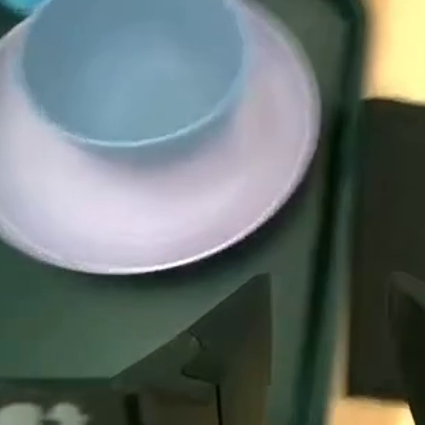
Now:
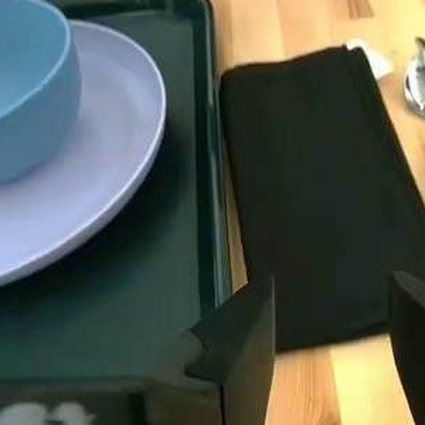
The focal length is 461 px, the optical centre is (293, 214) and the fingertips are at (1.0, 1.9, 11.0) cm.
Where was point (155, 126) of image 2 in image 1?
[297, 148]
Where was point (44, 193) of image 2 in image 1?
[184, 186]
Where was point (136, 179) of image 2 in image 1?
[267, 214]
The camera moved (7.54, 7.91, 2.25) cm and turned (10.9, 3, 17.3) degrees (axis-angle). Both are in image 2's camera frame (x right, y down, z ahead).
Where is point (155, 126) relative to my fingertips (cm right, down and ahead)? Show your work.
Match in image 1: (297, 148)
Lens distortion: small
Corrected for the turn = (297, 148) rotated by (-10.9, -3, -17.3) degrees = (267, 240)
Shift in y = 240 - 126 = 114 px
Pixels from centre = 240 - 214 = 26 px
Depth = (focal length * move down - pixels from centre * move ahead) / shift = (461 * 7.91 - 26 * 2.25) / 114 = (3646.51 - 58.5) / 114 = 3588.01 / 114 = 31.5 cm
Right of the camera = (x - centre x) * depth / focal length = (155 - 293) * 31.5 / 461 = -9.4 cm
Down from the camera = (y - centre y) * depth / focal length = (126 - 214) * 31.5 / 461 = -6.0 cm
From the fingertips = (right, down, depth) - fingertips = (-9.4, -6.0, 31.5) - (1.0, 1.9, 11.0) = (-10.4, -7.9, 20.5) cm
Between the fingers? no
